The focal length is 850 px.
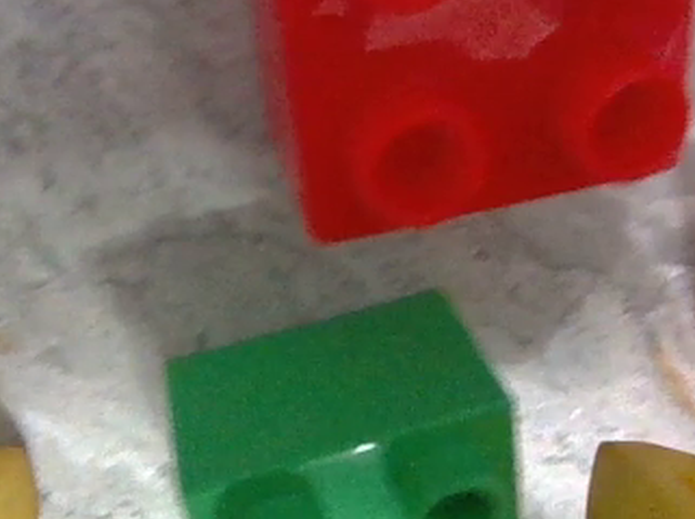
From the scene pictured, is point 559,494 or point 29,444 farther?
point 559,494

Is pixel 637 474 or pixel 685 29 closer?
pixel 685 29

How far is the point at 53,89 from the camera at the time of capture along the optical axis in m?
0.073

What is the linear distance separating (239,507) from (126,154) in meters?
0.034

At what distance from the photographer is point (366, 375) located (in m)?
0.086

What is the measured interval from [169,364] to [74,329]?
0.035 ft

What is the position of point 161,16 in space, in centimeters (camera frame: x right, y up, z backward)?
(-1.6, 2.1, -7.2)

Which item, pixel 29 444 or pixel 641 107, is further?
pixel 29 444

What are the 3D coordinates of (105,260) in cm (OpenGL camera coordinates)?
(-2.4, 0.0, -8.3)

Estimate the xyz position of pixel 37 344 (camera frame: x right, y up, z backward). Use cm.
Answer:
(-3.2, -0.9, -8.6)

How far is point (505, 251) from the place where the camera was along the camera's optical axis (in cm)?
9.5

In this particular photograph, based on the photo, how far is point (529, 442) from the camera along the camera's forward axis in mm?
112

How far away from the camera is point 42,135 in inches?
2.94

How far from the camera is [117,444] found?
0.095 meters

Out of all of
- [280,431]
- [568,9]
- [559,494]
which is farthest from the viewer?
[559,494]

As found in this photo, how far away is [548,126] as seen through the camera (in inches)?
2.52

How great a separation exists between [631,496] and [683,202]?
0.034 metres

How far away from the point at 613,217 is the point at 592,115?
0.124 feet

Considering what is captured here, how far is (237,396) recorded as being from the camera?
86mm

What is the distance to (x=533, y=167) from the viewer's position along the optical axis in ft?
0.214

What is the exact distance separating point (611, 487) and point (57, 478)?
5.9 cm

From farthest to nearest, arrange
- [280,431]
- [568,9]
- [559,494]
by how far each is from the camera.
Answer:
1. [559,494]
2. [280,431]
3. [568,9]

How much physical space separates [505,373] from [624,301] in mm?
16
